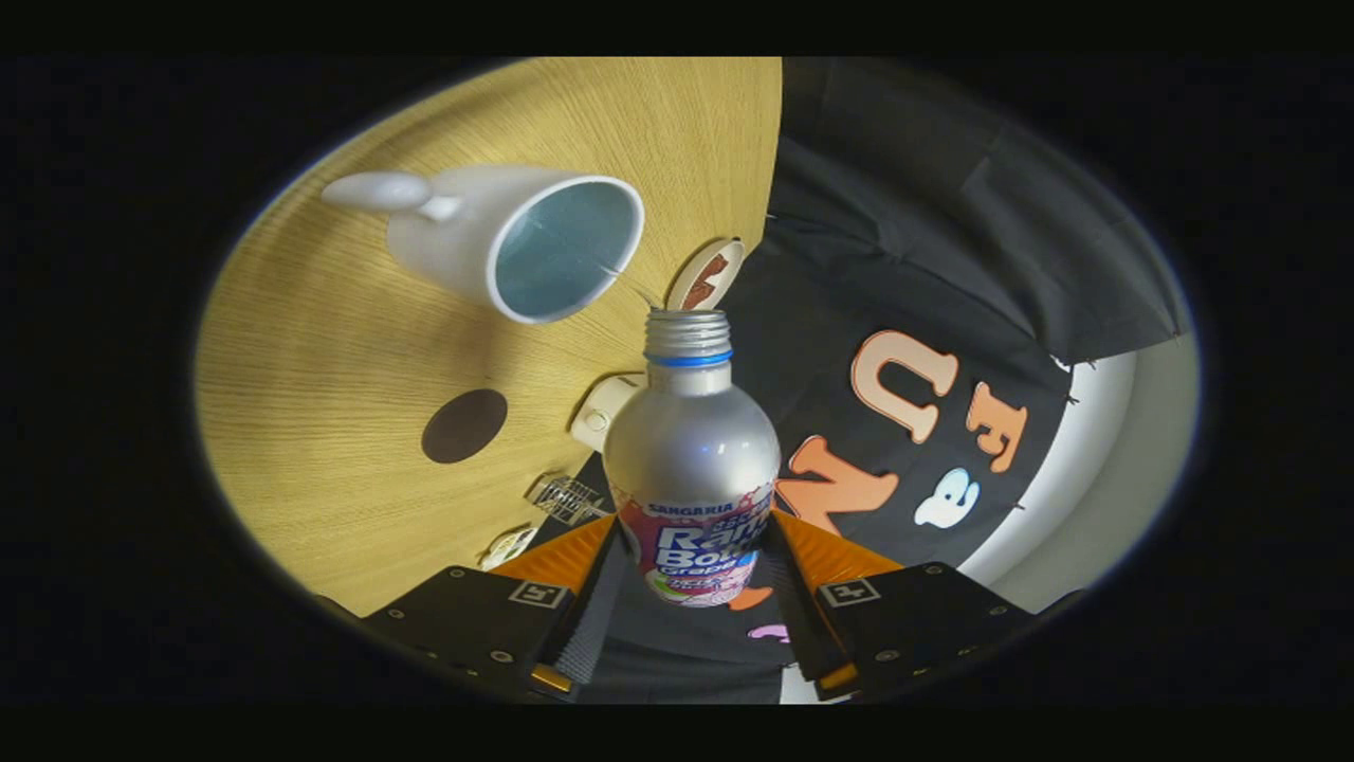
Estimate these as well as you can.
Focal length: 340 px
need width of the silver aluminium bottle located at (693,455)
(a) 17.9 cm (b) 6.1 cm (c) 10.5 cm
b
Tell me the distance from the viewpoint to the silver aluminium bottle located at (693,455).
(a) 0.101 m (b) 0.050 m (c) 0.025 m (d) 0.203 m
a
